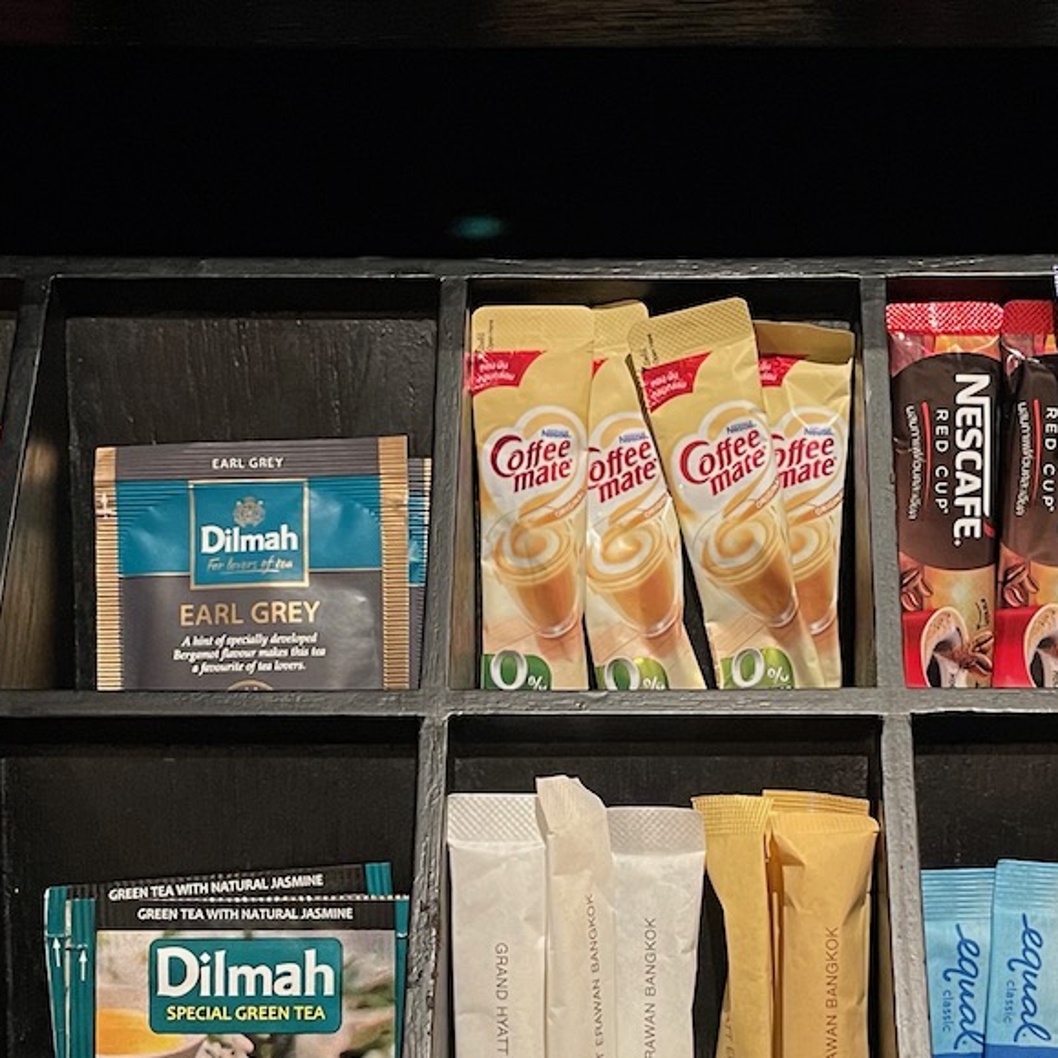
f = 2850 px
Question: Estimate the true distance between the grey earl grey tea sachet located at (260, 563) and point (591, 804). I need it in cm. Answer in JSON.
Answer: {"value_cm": 11.2}

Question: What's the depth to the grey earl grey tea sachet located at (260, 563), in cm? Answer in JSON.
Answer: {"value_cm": 67.3}

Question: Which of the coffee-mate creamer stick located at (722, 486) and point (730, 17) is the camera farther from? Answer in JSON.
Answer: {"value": "coffee-mate creamer stick located at (722, 486)"}

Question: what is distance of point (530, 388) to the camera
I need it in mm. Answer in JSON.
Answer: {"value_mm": 670}

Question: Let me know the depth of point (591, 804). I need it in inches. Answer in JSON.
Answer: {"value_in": 24.3}

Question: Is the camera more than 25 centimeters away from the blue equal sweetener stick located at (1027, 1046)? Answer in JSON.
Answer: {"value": true}

